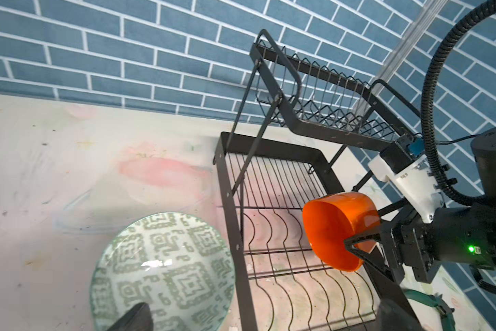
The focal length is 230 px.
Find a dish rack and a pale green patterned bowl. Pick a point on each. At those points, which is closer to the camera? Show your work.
Dish rack: at (273, 175), depth ≈ 57.8 cm
Pale green patterned bowl: at (166, 264), depth ≈ 25.2 cm
Compare the depths: 25.2 < 57.8
Answer: pale green patterned bowl
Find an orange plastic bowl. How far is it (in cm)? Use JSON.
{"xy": [337, 225], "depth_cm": 39.5}
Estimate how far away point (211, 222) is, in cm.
42.3
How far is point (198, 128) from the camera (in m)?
0.589
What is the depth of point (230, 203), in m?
0.412
